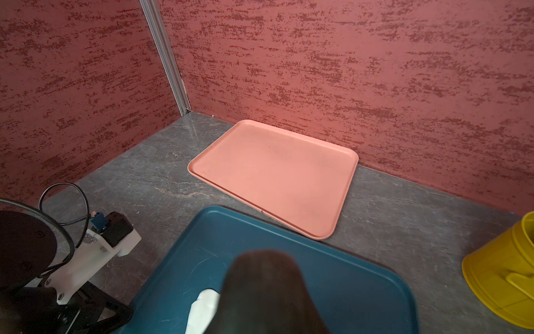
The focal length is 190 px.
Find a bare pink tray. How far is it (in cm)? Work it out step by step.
Pixel: (288, 173)
Opposite edges: (204, 150), (344, 198)
Apparent size = √((344 - 204)² + (198 - 150)²) = 148 px
Actual size ≈ 38.4 cm
Distance = focal length × actual size / apparent size = 190 × 38.4 / 148 = 49.3 cm
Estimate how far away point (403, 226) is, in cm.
35.0
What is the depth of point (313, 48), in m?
0.402
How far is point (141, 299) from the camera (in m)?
0.289
